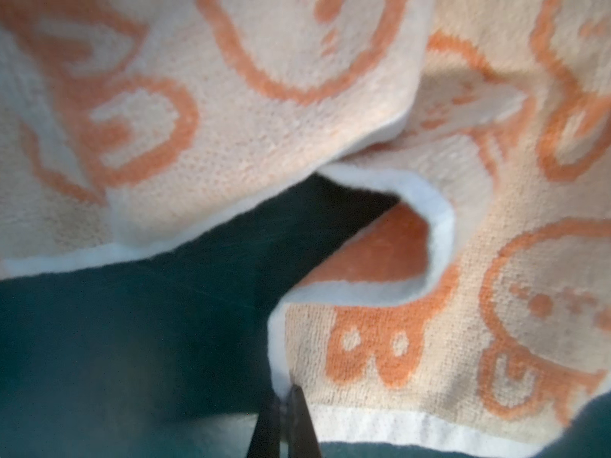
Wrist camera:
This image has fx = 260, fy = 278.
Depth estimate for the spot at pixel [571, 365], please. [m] 0.091 m
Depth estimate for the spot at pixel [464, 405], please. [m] 0.092 m
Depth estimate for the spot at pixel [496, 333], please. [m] 0.090 m
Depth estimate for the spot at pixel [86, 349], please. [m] 0.079 m
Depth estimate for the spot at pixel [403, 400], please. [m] 0.091 m
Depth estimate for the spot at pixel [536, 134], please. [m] 0.081 m
